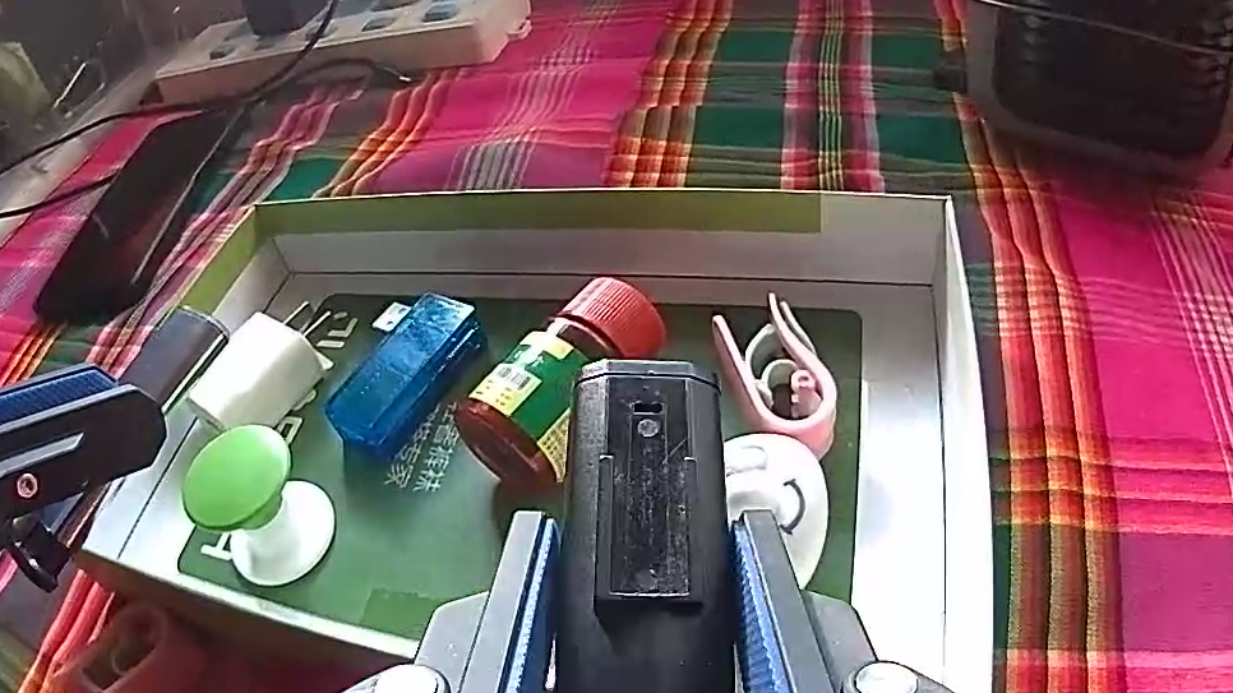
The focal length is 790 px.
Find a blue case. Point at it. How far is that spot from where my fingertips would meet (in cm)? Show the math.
Where the fingertips would meet: pixel (641, 554), depth ≈ 12.9 cm
Blue case: pixel (381, 406), depth ≈ 21.5 cm
Ahead = object depth - fingertip depth = 21.5 - 12.9 = 8.6 cm
Right of the fingertips ≈ -7.3 cm
Down from the fingertips ≈ -1.7 cm
Distance = √(ahead² + right² + down²) = √(8.6² + (-7.3)² + (-1.7)²) = 11.4 cm
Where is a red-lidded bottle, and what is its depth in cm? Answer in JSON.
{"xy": [515, 417], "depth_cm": 18.5}
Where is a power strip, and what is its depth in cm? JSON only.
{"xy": [465, 21], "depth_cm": 38.5}
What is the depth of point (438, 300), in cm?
24.0
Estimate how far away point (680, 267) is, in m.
0.245
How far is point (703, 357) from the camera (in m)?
0.228
